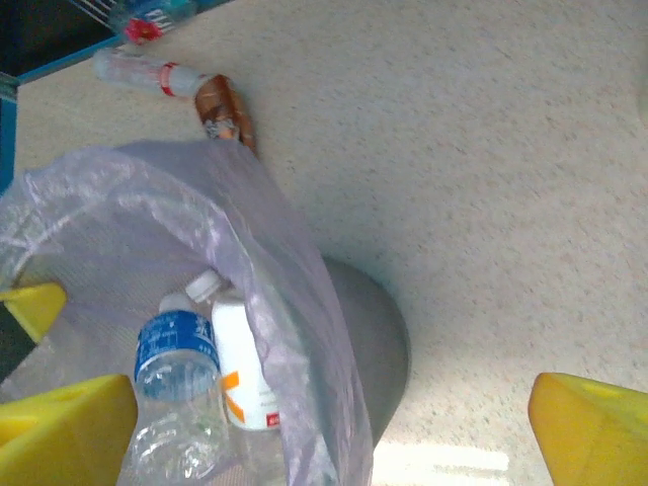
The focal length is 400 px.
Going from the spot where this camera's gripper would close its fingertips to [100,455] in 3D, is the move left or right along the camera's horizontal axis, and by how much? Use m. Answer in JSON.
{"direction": "left", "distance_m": 0.048}

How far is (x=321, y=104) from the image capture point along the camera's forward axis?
490mm

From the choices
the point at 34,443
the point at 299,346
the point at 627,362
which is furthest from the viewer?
the point at 627,362

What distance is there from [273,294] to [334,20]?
0.451m

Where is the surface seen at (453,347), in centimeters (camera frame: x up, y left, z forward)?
(-10.3, -13.0, 40.4)

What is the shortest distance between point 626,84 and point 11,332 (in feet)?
1.728

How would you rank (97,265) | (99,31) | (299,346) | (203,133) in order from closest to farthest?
(299,346) < (97,265) < (203,133) < (99,31)

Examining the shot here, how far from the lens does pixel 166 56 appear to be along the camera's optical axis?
23.88 inches

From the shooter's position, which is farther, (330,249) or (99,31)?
(99,31)

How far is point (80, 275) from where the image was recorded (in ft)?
0.902

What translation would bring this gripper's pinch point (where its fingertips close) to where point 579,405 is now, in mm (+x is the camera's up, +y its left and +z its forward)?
(4, -48, -16)

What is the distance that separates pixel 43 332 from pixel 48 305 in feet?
0.060

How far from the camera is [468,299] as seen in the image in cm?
40.2

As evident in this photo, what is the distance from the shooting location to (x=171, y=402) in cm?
26.0

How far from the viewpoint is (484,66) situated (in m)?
0.414

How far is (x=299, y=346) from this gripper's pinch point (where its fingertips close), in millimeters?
62

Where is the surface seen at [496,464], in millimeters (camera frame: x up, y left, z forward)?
(-210, -165, 379)

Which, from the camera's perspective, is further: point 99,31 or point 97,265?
point 99,31

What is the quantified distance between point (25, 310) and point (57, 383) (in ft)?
0.238

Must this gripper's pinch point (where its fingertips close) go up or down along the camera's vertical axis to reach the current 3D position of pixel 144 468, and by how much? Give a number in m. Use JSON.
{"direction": "down", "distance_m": 0.102}

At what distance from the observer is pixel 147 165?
193 mm

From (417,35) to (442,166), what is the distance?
0.156 metres

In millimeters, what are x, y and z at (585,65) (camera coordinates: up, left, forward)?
(174, -249, 375)

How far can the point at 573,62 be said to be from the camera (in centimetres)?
38.0

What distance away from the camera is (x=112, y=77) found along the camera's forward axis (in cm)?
58.0

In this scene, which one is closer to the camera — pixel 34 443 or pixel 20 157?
pixel 34 443

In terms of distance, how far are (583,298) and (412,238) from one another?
16.9cm
